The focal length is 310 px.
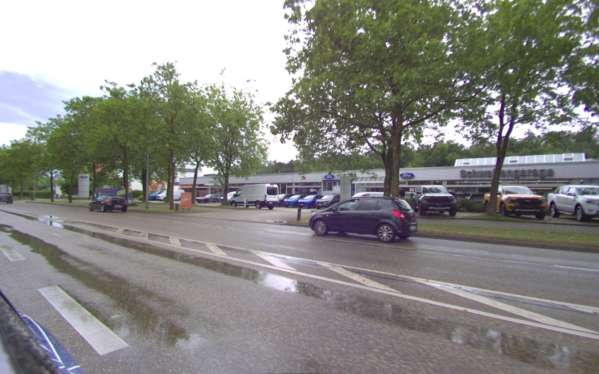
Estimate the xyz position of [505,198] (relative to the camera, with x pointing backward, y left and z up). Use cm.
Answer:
(-1686, -1143, -66)

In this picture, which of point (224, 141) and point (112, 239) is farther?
point (224, 141)

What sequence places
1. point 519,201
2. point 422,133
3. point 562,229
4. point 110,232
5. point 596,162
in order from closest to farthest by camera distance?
1. point 110,232
2. point 562,229
3. point 519,201
4. point 422,133
5. point 596,162

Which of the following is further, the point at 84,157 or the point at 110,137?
the point at 84,157

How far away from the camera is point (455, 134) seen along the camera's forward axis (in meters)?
18.3

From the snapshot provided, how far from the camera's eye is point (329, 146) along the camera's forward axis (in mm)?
20179

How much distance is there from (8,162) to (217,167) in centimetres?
3681

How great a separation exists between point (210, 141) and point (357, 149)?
38.0ft

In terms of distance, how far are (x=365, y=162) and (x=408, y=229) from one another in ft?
33.5

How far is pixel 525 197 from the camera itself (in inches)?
636

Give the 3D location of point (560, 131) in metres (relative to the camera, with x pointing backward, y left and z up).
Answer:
(-13.13, -11.20, 2.25)

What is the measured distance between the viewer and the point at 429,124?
731 inches

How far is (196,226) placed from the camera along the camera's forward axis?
570 inches

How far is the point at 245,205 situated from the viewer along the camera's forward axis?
3217 cm

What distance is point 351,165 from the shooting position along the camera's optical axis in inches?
692

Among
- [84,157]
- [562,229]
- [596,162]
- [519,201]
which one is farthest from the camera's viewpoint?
[84,157]

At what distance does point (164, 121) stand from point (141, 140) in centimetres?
530

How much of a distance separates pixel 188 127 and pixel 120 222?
11.9m

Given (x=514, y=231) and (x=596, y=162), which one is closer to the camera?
(x=514, y=231)

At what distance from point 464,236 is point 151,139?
21446 mm

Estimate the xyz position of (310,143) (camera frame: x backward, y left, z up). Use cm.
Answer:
(-1831, -92, 242)

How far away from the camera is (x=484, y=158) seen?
3810cm

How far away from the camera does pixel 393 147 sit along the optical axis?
56.4 ft
